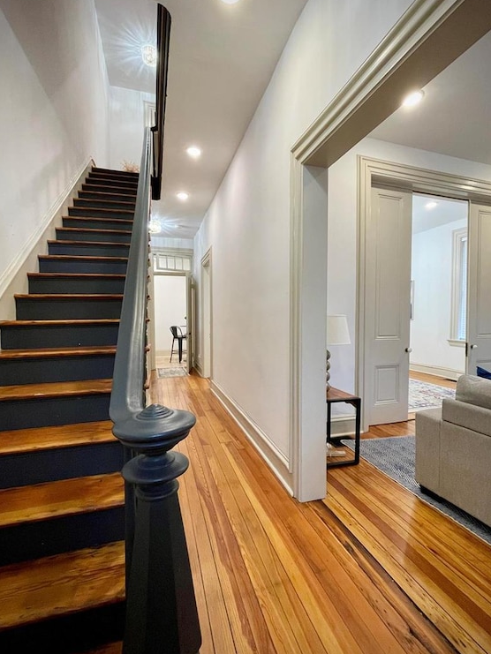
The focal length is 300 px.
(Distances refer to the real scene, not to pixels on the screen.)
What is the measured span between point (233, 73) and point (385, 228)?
6.51 ft

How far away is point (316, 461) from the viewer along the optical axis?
1.92 m

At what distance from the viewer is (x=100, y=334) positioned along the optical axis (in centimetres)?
198

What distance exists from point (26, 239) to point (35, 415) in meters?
1.47

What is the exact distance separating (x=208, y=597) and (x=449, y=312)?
246 inches

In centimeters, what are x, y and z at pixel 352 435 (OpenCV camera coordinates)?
(105, 106, 291)

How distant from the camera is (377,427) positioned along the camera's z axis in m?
3.13

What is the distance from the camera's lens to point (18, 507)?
1182 millimetres

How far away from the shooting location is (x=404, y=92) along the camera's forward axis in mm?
1203

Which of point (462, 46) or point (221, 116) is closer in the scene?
point (462, 46)

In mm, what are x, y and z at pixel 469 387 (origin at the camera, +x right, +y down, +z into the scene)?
(1324, 362, 1743)

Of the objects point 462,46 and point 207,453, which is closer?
point 462,46

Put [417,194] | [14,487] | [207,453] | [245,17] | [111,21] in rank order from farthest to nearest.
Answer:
[111,21] → [417,194] → [207,453] → [245,17] → [14,487]

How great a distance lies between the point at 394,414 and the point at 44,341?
3266 millimetres

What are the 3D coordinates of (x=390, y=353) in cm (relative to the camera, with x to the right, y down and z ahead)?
(155, 28, 316)

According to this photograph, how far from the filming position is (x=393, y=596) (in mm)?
1264

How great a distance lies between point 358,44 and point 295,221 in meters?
0.84

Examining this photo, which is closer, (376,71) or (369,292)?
(376,71)

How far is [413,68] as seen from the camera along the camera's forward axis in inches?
42.7

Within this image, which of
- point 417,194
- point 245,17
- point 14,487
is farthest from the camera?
point 417,194

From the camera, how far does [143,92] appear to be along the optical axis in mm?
6364

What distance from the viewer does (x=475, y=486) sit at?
1.63m

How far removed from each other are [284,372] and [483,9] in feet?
6.02
